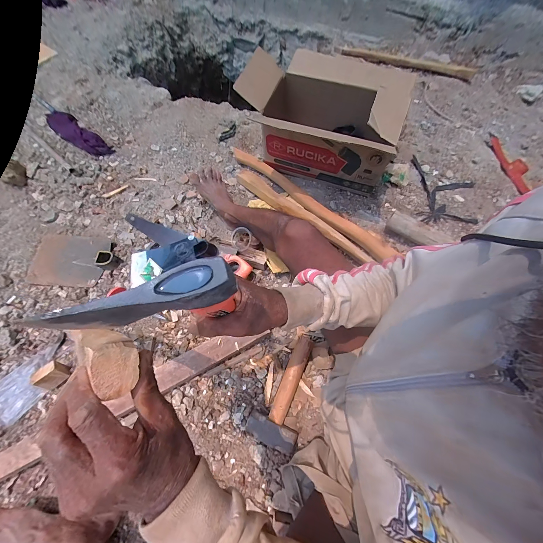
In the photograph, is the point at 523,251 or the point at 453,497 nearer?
the point at 453,497

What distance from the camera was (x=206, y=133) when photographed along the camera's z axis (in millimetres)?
975

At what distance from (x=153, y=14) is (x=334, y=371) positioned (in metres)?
1.964

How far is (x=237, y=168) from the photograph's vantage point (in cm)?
92.5

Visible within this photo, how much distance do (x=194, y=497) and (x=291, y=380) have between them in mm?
365

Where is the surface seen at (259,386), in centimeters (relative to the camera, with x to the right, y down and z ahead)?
(-3.0, 28.5, 58.3)

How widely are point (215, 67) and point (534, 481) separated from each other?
2.064 meters

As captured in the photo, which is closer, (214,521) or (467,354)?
(467,354)

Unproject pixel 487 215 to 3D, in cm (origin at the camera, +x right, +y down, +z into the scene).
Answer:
(81.8, -21.3, 89.2)

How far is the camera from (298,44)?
131.1cm

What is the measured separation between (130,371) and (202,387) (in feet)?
1.436

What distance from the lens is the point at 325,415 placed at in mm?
487

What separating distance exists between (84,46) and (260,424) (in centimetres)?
189.8

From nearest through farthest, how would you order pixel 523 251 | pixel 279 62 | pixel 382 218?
pixel 523 251
pixel 382 218
pixel 279 62

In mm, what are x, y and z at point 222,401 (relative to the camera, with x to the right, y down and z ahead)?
(-119, 315, 568)

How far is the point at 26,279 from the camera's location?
0.730 metres

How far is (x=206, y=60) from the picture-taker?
4.900 feet

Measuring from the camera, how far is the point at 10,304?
2.300 ft

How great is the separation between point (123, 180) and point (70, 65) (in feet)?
2.791

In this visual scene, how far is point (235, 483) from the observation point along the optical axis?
0.503 meters

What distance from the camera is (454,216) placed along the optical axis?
88.6 cm

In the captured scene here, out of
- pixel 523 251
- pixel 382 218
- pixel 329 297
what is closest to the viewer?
pixel 523 251

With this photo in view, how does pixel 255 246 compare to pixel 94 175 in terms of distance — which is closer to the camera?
pixel 255 246
